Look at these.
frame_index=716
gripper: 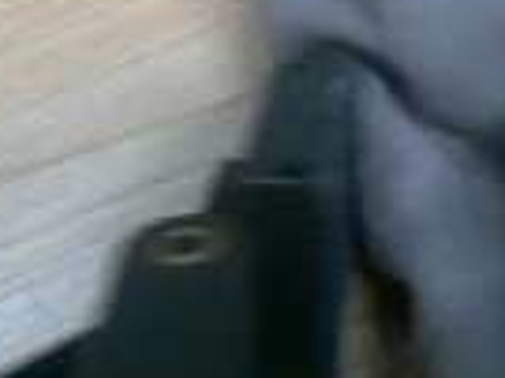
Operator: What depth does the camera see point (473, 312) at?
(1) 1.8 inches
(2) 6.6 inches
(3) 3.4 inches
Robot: (3)
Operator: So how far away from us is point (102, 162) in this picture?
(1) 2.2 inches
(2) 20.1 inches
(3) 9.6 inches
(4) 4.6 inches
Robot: (4)
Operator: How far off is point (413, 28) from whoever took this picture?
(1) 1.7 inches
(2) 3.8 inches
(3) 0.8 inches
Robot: (2)
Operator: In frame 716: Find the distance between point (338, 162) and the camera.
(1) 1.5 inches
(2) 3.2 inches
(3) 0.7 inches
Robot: (2)
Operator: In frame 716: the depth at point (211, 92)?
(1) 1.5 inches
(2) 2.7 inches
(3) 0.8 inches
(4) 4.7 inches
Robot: (4)
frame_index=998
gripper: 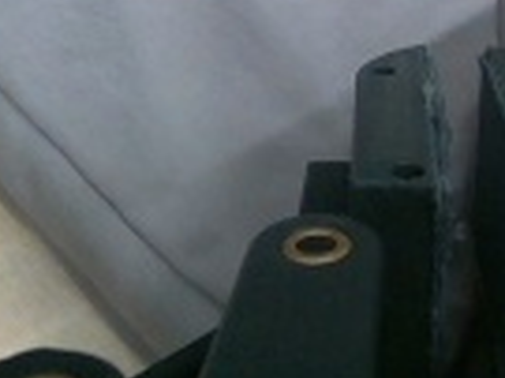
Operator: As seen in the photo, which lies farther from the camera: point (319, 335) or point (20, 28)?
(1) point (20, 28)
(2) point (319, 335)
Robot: (1)
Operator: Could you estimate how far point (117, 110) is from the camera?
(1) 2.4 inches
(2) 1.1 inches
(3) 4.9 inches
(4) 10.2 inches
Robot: (3)
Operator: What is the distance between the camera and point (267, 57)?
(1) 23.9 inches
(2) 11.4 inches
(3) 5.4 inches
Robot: (3)
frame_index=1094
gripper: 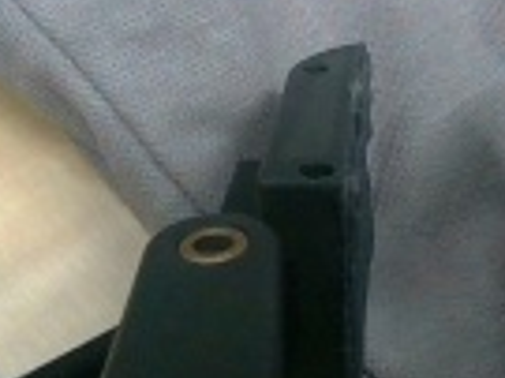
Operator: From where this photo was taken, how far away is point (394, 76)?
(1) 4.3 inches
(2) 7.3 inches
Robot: (1)
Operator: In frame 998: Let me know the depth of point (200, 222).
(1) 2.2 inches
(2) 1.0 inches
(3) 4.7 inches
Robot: (3)
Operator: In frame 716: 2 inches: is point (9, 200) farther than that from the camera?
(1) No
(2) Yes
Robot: (2)
